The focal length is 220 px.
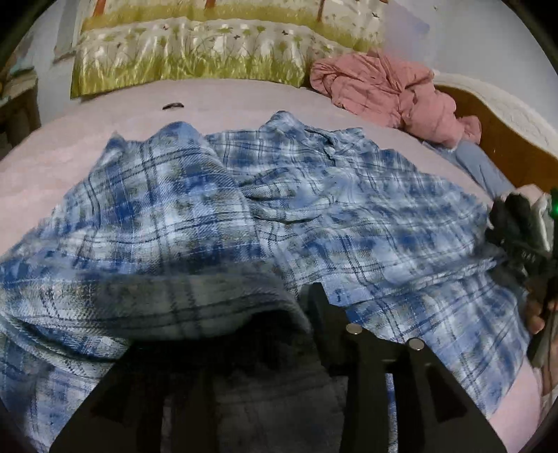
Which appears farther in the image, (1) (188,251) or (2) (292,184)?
(2) (292,184)

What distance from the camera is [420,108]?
0.573 metres

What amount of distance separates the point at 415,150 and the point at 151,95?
0.815 metres

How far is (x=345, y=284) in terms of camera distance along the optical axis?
5.20 inches

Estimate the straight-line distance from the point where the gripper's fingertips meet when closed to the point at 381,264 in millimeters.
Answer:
85

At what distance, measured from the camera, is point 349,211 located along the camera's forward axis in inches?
8.05

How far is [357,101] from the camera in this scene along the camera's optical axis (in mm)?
689

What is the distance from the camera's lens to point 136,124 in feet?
0.937

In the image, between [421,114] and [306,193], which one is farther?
[421,114]

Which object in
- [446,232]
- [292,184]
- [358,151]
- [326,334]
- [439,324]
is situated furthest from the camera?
[358,151]

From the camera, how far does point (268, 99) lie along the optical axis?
0.522 metres

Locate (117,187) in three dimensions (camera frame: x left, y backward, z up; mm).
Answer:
(108, -113, 31)

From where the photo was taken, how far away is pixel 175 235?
0.364ft

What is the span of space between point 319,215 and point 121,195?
0.535ft

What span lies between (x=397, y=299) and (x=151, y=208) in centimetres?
16.0

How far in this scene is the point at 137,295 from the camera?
0.070m

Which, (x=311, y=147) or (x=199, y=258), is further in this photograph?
(x=311, y=147)

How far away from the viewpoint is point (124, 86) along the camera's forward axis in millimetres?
578

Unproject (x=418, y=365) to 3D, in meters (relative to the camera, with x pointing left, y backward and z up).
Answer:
(-0.048, -0.050, -0.045)

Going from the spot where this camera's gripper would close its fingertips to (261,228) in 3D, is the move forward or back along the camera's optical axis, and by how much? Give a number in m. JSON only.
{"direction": "forward", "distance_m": 0.034}

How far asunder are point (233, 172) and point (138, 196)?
0.381 ft

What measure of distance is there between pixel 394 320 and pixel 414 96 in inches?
36.23

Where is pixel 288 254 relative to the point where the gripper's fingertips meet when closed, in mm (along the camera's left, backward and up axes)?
(-9, -20, 19)

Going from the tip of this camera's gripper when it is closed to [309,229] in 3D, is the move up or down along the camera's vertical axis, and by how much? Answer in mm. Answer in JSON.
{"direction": "up", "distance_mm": 37}

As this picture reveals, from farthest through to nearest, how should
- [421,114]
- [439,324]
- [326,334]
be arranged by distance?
[421,114] > [439,324] > [326,334]

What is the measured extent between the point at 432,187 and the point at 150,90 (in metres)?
0.851

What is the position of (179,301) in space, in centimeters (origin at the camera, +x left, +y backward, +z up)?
(3.7, -7.3, -2.6)
